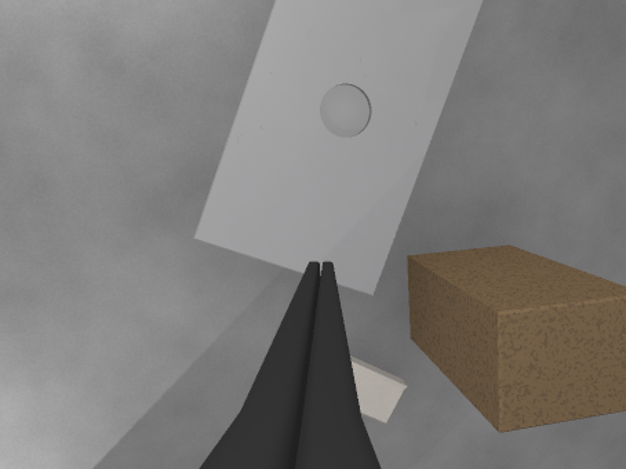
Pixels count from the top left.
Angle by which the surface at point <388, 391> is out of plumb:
89 deg
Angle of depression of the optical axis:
77 deg
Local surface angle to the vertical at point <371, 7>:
90 deg
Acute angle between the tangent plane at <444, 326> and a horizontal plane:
90 deg
